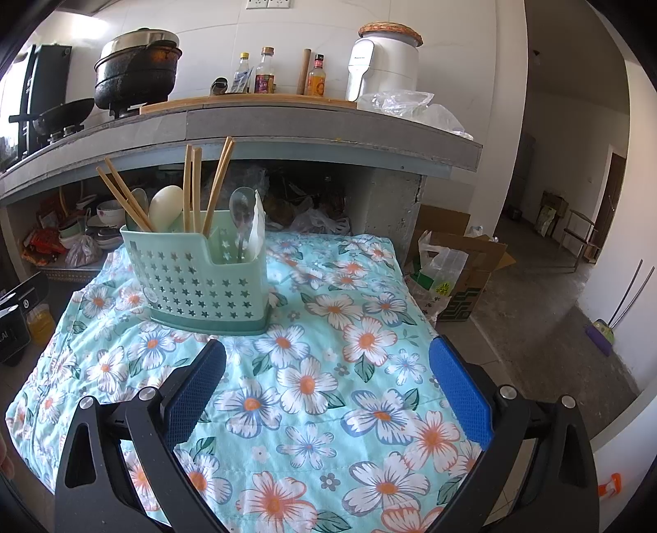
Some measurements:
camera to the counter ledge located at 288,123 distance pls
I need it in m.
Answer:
Close to 0.382 m.
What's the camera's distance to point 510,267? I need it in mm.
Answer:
About 1779 mm from the camera.
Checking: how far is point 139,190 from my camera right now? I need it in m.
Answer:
Roughly 0.242 m.
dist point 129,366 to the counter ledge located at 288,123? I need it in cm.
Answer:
My estimate is 44.0 cm.
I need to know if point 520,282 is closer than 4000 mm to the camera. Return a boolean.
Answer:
True
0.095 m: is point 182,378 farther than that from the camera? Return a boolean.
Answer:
False
